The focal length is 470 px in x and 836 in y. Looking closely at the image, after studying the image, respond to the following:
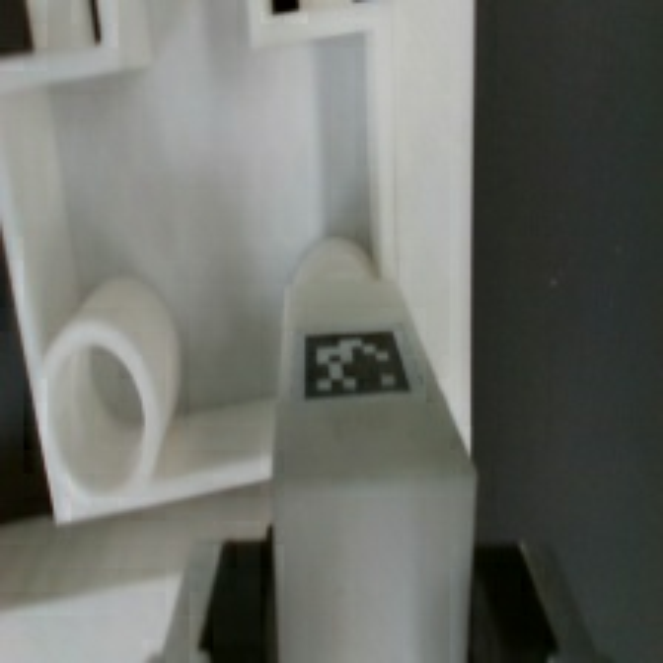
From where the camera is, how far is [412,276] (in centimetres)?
12.3

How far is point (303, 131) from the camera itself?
13.9 cm

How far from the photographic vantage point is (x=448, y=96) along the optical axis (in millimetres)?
115

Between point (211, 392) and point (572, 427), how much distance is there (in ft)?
0.417

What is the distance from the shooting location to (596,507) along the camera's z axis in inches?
6.95

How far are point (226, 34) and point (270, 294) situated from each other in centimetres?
4.4

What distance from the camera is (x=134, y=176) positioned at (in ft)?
0.451

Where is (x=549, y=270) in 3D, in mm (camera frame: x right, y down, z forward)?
(71, -10, 158)

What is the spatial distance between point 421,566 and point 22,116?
11.6 cm

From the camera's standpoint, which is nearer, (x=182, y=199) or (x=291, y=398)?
(x=291, y=398)

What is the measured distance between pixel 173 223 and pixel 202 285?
0.044ft

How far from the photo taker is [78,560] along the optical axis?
14.7cm

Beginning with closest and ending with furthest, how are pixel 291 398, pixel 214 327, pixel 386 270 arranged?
pixel 291 398 < pixel 386 270 < pixel 214 327

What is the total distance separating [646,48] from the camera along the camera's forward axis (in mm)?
147

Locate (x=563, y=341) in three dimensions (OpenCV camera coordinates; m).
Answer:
(0.079, 0.003, 0.163)

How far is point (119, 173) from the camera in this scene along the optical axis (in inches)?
5.39

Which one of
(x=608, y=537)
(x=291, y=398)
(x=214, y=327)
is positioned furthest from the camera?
(x=608, y=537)

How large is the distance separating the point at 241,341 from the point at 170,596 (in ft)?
0.156

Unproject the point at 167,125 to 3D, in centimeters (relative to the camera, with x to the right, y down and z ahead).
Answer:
(-4.9, -3.3, 13.6)

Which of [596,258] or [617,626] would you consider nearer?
[596,258]

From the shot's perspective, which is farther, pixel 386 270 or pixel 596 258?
pixel 596 258

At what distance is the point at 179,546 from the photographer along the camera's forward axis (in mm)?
146

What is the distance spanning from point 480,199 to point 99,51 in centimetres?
11.1
